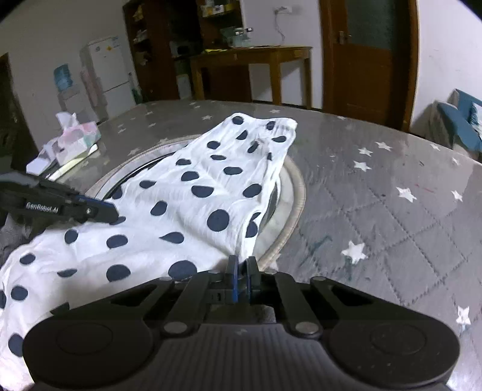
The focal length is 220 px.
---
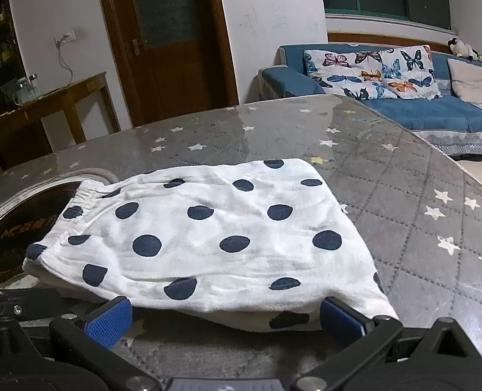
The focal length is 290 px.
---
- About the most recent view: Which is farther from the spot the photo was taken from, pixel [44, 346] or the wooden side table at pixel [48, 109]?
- The wooden side table at pixel [48, 109]
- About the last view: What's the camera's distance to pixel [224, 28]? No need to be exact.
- 189 centimeters
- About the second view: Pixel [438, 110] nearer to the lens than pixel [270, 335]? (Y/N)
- N
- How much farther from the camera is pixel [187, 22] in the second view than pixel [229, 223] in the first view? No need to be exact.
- 187 centimeters
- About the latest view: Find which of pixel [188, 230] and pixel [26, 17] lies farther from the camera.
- Pixel [26, 17]
